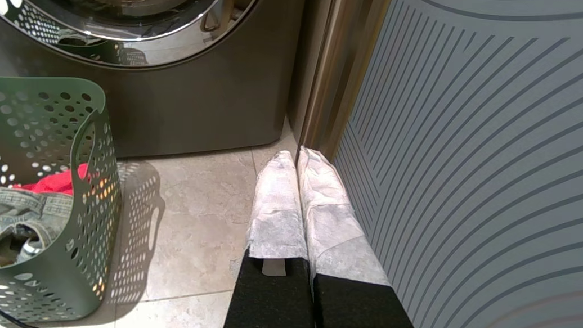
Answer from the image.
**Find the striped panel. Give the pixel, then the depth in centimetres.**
(496,170), 25.4 cm

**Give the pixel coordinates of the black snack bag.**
I'd need a view that shows the black snack bag, and this one doesn't.

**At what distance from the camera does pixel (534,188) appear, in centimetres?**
The camera is separated from pixel (534,188) by 22.8 cm.

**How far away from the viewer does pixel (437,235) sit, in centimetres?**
The distance between the lens and pixel (437,235) is 32.0 cm.

